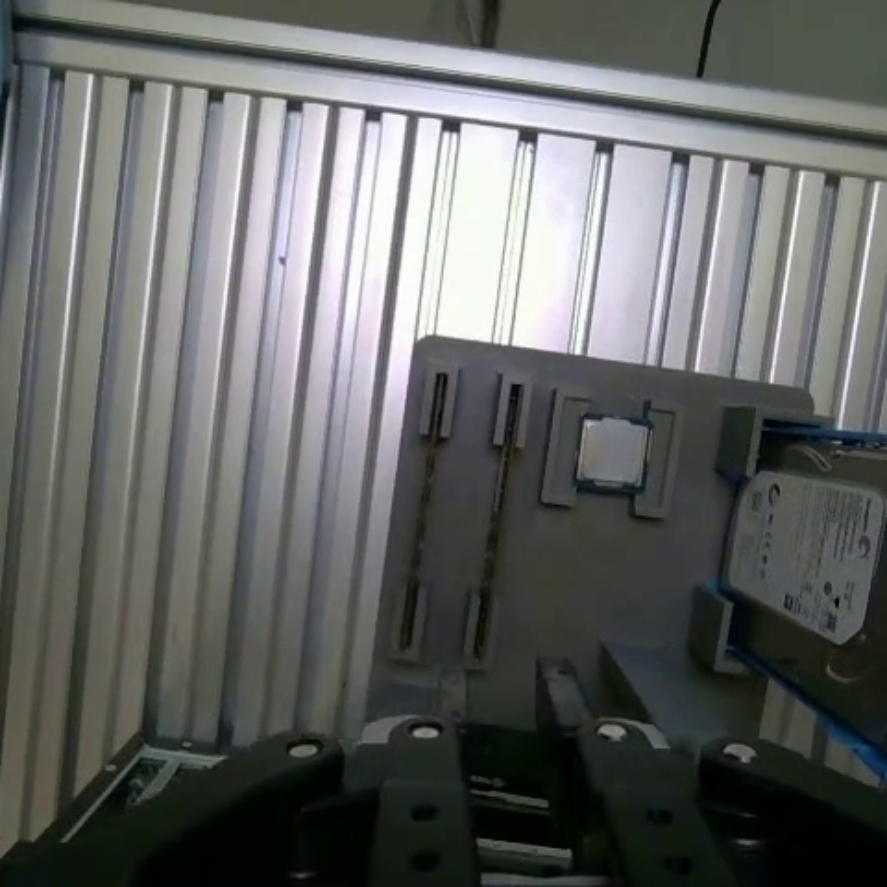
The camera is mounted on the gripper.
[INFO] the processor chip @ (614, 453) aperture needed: 3.4 cm.
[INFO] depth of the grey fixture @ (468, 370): 36.4 cm.
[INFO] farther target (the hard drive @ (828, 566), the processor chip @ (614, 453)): The processor chip.
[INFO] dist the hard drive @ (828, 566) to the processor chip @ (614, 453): 11.1 cm.
